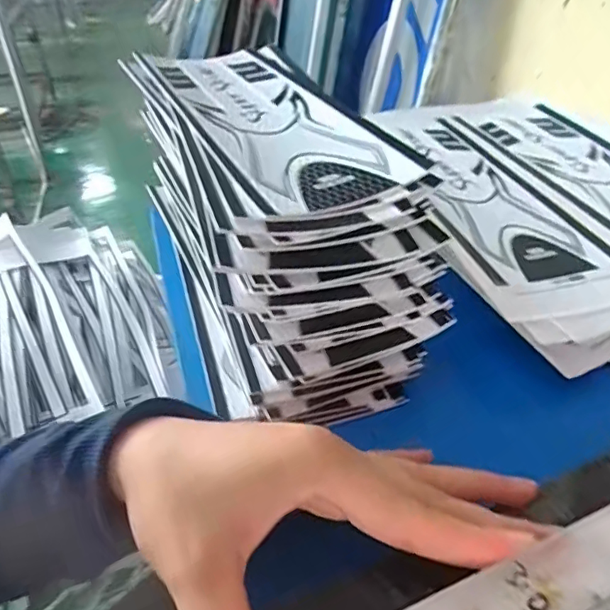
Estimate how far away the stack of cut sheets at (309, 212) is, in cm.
36.3
